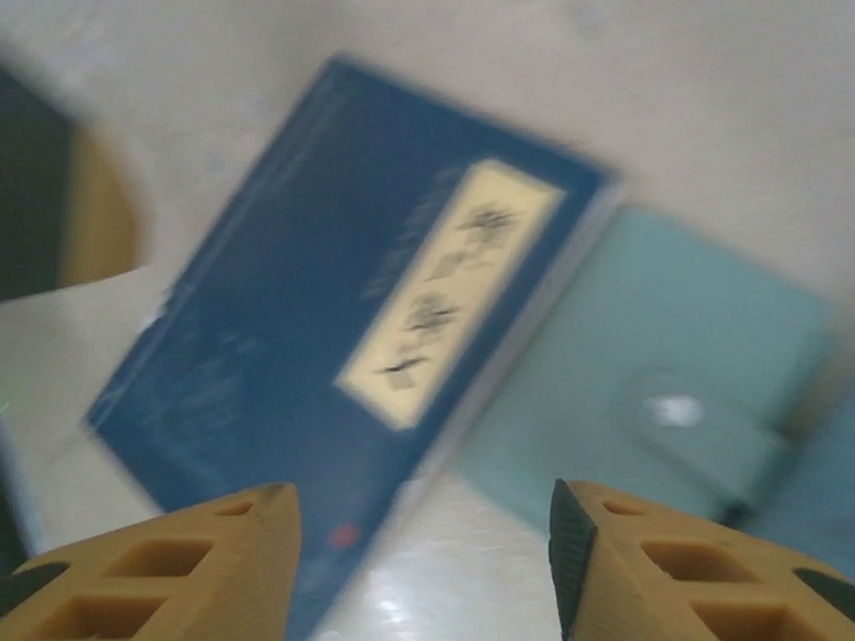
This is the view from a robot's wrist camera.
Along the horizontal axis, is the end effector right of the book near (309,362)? yes
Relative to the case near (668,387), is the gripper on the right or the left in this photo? left
